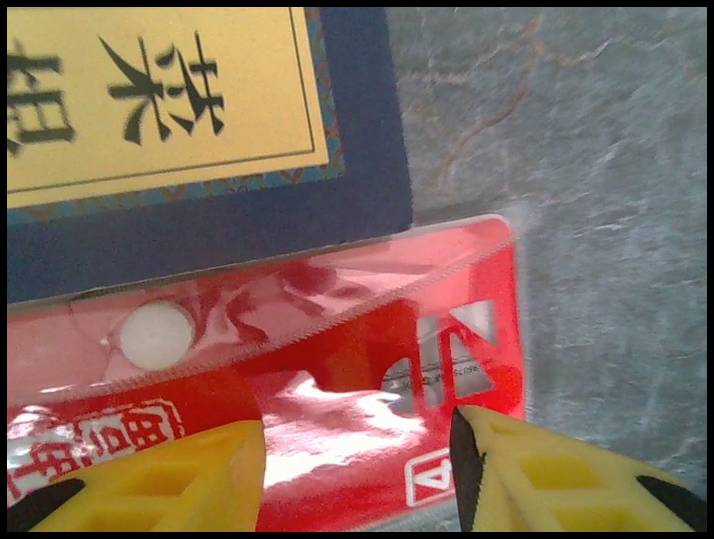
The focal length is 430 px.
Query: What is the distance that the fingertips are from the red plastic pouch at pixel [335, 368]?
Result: roughly 1.4 cm
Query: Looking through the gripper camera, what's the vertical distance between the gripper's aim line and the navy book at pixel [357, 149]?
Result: up 5.8 cm
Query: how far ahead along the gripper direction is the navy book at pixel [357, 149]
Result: roughly 1.0 cm
